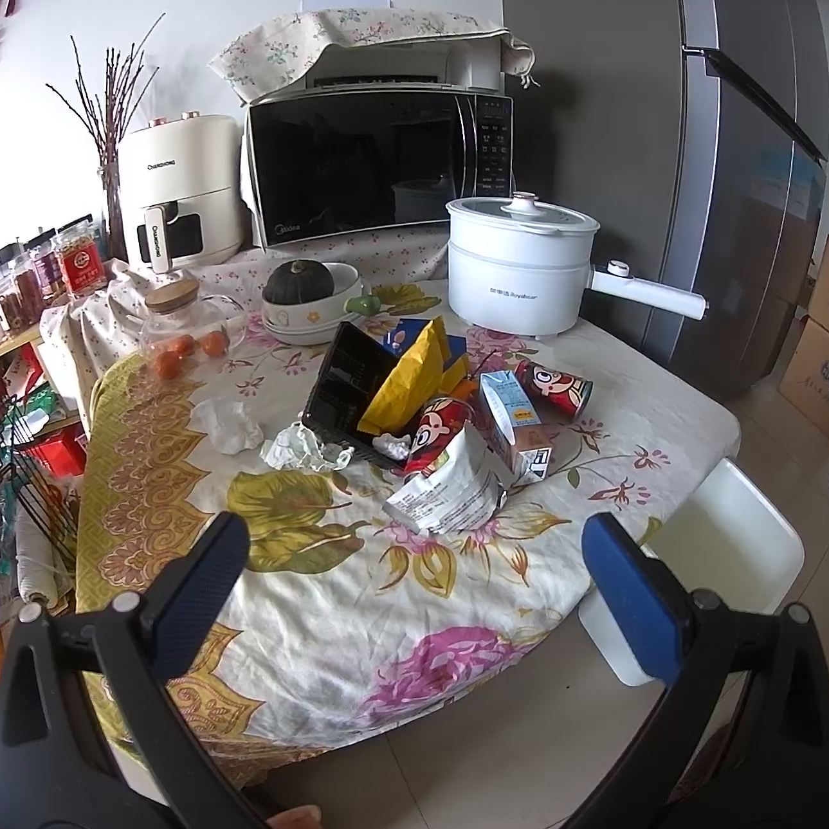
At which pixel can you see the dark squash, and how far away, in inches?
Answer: [298, 282], 20 in
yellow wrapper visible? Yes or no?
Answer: Yes
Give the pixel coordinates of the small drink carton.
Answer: [516, 418]
